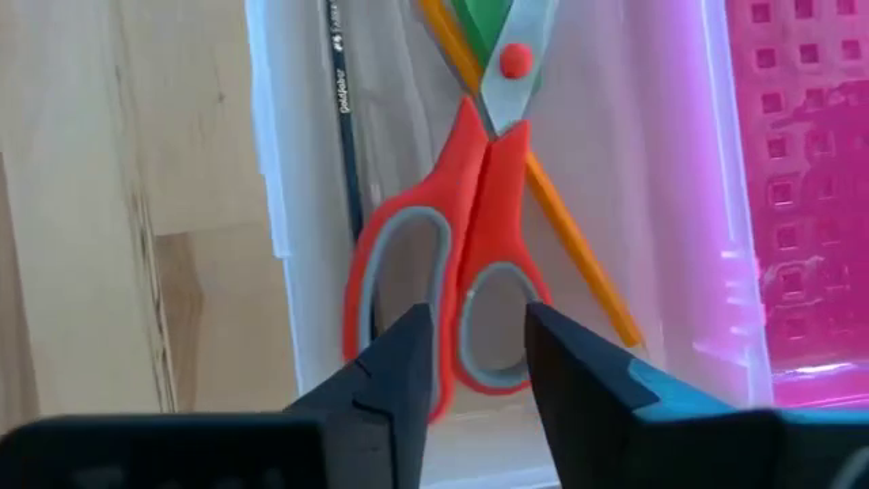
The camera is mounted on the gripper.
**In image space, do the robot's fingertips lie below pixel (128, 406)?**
No.

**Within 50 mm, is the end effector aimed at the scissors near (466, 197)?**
yes

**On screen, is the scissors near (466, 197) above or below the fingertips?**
The scissors near (466, 197) appears above the fingertips in the frame.

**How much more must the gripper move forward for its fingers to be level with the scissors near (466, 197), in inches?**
Still 1.2 in.

